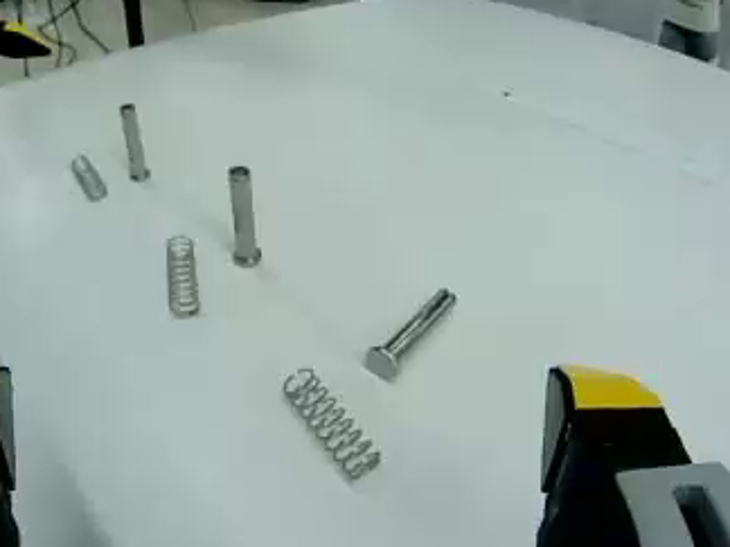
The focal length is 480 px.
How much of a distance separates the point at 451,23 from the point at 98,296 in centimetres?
80.2

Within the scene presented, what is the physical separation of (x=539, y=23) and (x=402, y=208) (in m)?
0.81

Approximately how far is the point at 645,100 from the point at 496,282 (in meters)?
0.47

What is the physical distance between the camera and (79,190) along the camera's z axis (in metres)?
0.31

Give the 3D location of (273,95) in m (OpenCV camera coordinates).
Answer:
(-0.094, -0.187, 0.471)

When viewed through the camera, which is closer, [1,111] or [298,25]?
[1,111]

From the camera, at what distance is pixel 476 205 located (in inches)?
12.90

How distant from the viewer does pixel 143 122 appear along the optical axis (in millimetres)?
408

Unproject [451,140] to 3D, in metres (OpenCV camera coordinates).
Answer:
(0.079, -0.113, 0.405)

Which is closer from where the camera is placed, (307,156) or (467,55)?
(307,156)

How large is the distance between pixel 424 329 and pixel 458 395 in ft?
0.13

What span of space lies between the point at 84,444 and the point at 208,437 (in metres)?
0.05

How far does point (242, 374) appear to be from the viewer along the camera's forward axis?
0.688 ft

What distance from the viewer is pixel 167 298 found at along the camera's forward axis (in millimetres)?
241

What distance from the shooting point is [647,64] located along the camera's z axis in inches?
27.83

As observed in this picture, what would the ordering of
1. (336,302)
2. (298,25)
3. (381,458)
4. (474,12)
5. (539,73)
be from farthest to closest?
(474,12)
(298,25)
(539,73)
(336,302)
(381,458)

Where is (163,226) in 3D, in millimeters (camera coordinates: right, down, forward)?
(-129, -28, 288)

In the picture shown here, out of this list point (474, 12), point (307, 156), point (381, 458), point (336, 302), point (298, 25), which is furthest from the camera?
point (474, 12)

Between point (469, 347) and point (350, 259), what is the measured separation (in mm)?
89

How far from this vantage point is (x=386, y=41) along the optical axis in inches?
25.88

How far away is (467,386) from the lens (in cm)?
21.4

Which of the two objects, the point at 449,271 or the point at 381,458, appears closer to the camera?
the point at 381,458

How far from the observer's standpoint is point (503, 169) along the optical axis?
37.0 centimetres
